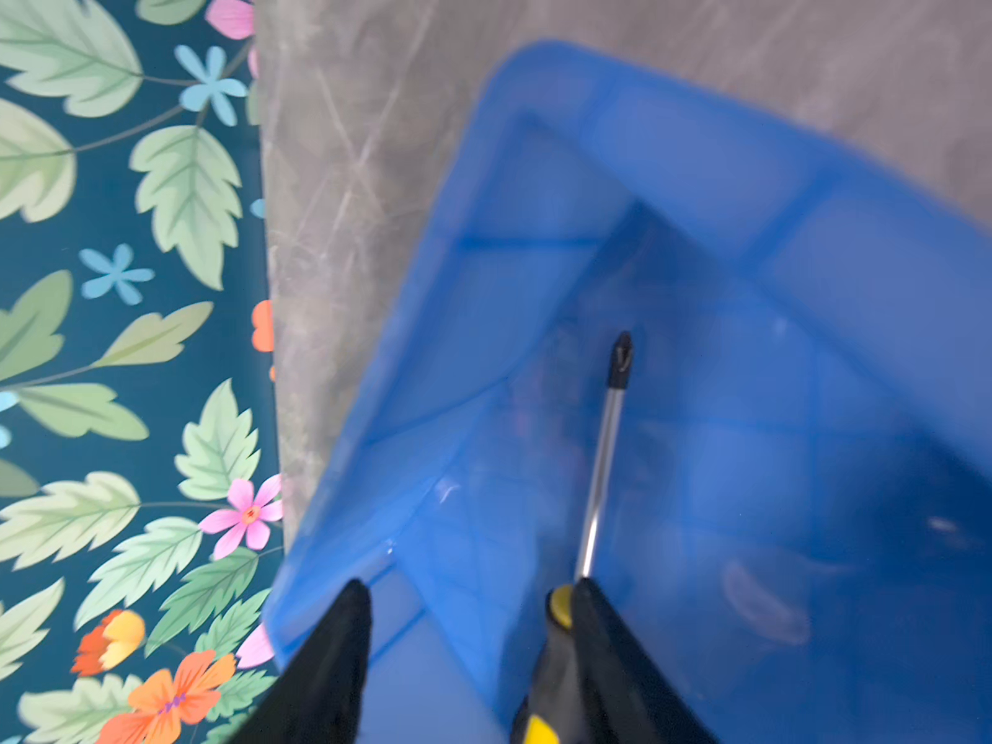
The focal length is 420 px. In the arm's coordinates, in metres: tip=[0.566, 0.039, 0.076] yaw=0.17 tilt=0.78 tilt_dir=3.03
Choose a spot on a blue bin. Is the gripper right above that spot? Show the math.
Blue bin: pixel (817, 575)
Spot straight below the gripper: (560, 504)
Error right in the picture ≈ 0.058 m
Error up in the picture ≈ 0.009 m, ignoring height (the point only appears below the landing spot because of the viewpoint)
Picture right, in the arm's axes = (cos(yaw), sin(yaw)) = (cos(0.17), sin(0.17)) = (0.986, 0.169)
Picture up, in the arm's axes = (-sin(yaw), cos(yaw)) = (-0.169, 0.986)
Move = error right * picture right + error up * picture up = 0.058 * (0.986, 0.169) + 0.009 * (-0.169, 0.986) = (0.056, 0.019) m
New position = tip + move = (0.566, 0.039) + (0.056, 0.019) = (0.622, 0.058) m
Length of the move = sqrt(0.056^2 + 0.019^2) = 0.059 m
Lined up (within 0.02 m)? 0.059 >= 0.02, so no
